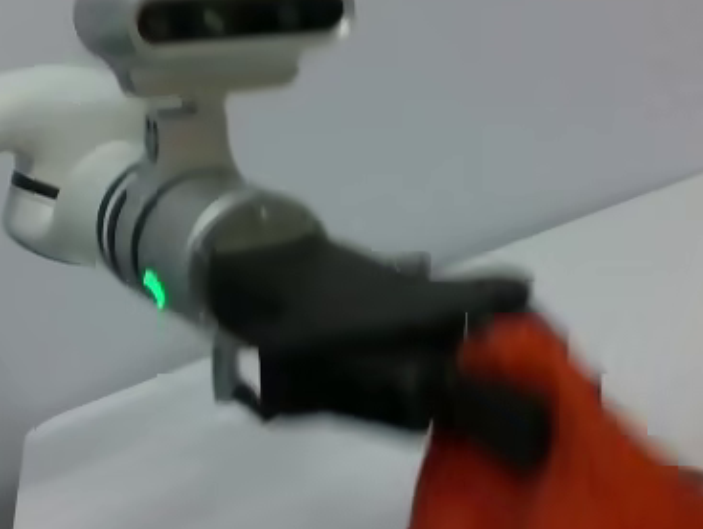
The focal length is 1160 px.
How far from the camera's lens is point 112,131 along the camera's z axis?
0.512m

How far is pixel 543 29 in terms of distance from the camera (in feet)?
2.827

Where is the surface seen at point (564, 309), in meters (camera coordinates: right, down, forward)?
(0.130, 0.027, 0.723)

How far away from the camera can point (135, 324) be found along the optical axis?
32.95 inches

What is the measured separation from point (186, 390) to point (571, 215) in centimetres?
32.5

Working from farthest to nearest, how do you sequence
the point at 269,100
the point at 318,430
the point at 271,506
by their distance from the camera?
the point at 269,100, the point at 318,430, the point at 271,506

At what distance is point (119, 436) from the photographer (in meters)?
0.750

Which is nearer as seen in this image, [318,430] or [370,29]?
[318,430]

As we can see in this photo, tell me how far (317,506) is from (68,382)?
12.78 inches

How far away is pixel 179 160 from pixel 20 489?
1.129 ft

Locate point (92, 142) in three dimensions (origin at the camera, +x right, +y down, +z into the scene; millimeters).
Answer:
(-115, -54, 510)

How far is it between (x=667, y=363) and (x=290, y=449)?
8.15 inches

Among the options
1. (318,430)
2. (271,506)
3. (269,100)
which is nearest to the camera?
(271,506)

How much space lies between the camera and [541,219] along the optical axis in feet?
2.941

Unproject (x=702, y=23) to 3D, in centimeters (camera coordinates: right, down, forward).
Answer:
(26.2, -18.1, 88.5)

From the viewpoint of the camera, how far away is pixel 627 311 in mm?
695

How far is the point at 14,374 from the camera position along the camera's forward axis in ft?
2.714

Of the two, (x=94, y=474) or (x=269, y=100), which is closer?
(x=94, y=474)

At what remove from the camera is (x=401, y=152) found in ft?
2.832

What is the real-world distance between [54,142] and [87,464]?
28.0cm

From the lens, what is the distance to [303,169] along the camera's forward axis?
85.2cm

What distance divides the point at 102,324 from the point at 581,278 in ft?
1.107

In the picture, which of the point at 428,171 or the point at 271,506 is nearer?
the point at 271,506
